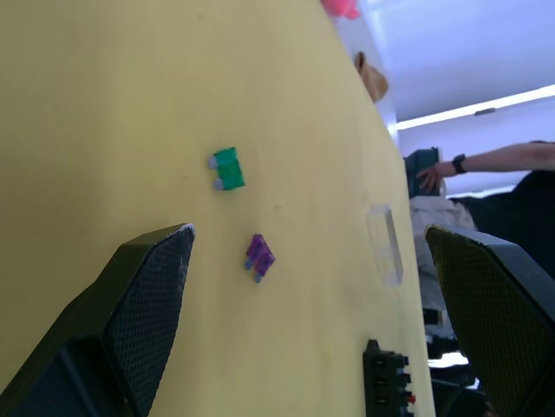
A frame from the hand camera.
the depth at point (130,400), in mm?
63 millimetres
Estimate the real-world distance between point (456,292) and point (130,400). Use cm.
7.8 centimetres
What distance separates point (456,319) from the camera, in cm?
8.5 centimetres
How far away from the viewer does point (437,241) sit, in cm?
9.8 centimetres
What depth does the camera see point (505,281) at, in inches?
2.6 inches
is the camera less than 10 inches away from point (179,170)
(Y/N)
Y
